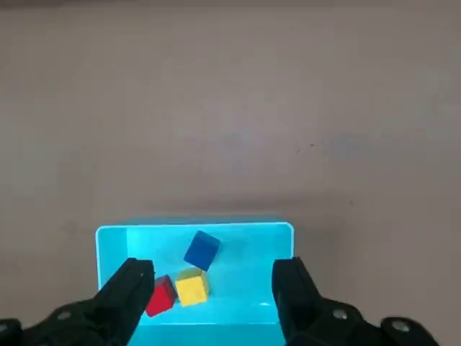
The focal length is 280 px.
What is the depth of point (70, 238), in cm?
55.2
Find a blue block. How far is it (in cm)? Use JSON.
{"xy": [202, 250], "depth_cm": 50.0}
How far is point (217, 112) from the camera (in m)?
0.530
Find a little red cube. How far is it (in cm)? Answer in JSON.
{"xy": [163, 297], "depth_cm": 50.1}
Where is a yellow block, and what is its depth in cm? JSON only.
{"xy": [192, 288], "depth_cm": 49.7}
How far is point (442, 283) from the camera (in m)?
0.549
